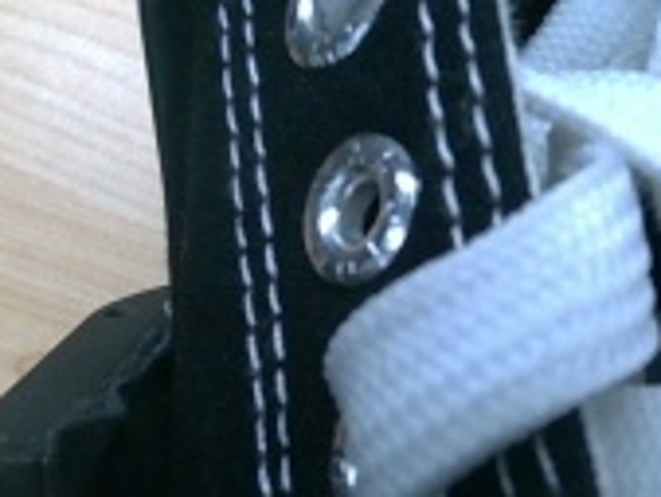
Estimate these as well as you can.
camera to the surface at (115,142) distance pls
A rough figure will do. It's roughly 25 cm from the lens.
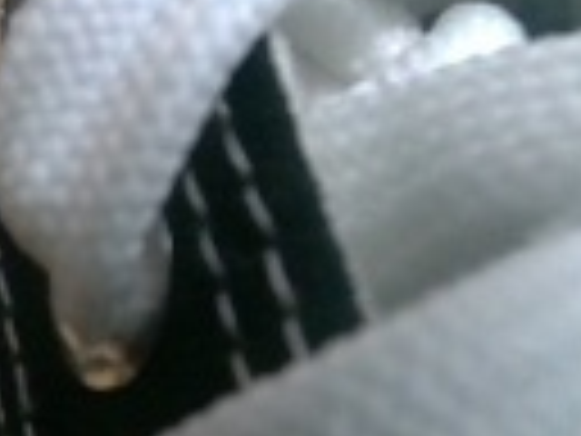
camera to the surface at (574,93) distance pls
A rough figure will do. It's roughly 6 cm from the lens.
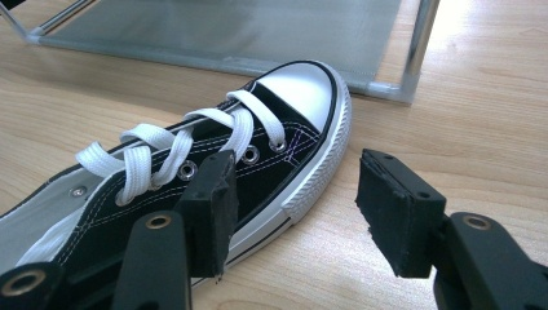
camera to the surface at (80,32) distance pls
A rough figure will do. It's roughly 37 cm from the lens.
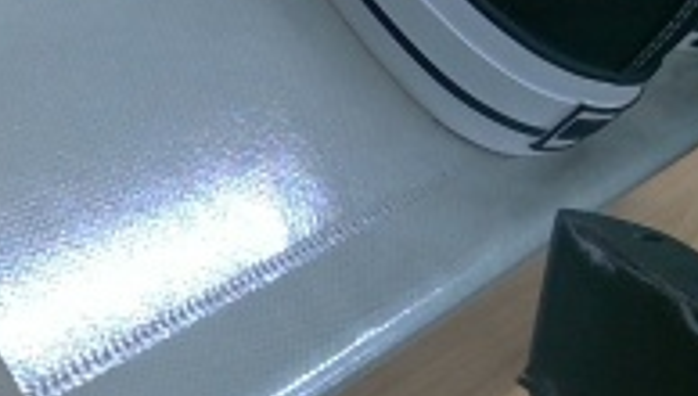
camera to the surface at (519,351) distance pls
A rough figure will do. It's roughly 45 cm from the lens.
